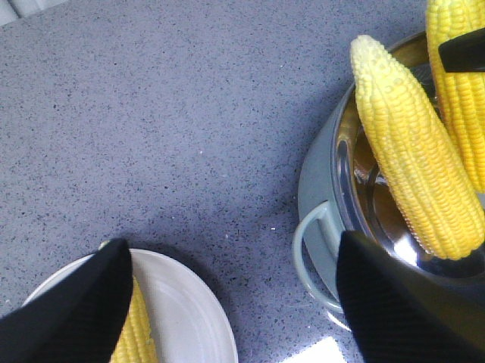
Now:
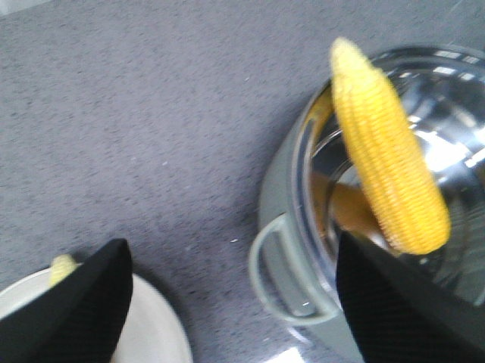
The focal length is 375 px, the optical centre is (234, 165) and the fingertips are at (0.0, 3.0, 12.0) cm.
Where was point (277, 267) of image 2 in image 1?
[321, 255]
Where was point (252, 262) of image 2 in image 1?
[296, 251]
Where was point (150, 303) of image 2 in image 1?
[191, 289]
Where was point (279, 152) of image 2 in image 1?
[318, 139]
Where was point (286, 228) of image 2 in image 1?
[330, 215]
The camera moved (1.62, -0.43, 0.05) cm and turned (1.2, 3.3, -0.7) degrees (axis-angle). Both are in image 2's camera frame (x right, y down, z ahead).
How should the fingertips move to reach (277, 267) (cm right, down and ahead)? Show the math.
Match in image 1: (321, 255)
Lens distortion: small
With the camera's turn undone = (321, 255) rotated by (-1.2, -3.3, 0.7) degrees = (298, 263)
Disparity in x = 298 − 277 = 21 px
Pixels from centre = 298 − 234 = 64 px
Depth = (focal length × move right − pixels from centre × move ahead) ÷ disparity = (375 × 1.62 − 64 × 0.05) ÷ 21 = (607.5 − 3.2) ÷ 21 = 604.3 ÷ 21 = 28.8 cm
Right of the camera = (x − centre x) × depth ÷ focal length = (277 − 234) × 28.8 ÷ 375 = 3.3 cm
Down from the camera = (y − centre y) × depth ÷ focal length = (267 − 165) × 28.8 ÷ 375 = 7.8 cm
From the fingertips = (right, down, depth) − fingertips = (3.3, 7.8, 28.8) − (0.0, 3.0, 12.0) = (3.3, 4.8, 16.8) cm
Between the fingers? no
